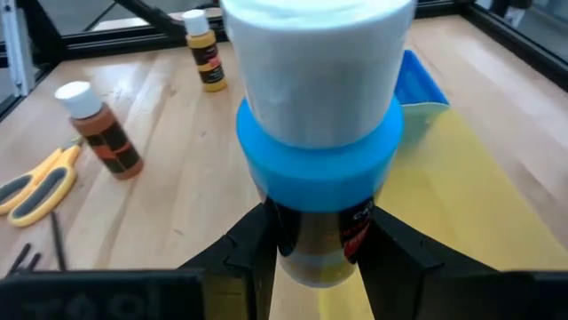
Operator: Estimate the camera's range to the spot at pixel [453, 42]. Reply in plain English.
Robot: The camera is 442 mm from the spot at pixel [453, 42].
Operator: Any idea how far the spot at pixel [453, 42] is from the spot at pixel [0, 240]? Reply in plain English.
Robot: They're about 605 mm apart.
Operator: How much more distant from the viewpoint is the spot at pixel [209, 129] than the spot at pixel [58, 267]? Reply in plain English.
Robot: Just about 109 mm.
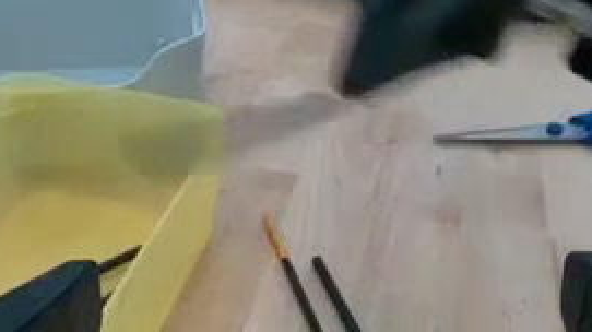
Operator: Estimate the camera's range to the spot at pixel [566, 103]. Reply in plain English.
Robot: The camera is 502 mm from the spot at pixel [566, 103].
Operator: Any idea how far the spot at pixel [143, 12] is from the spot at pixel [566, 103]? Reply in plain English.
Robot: They're about 301 mm apart.
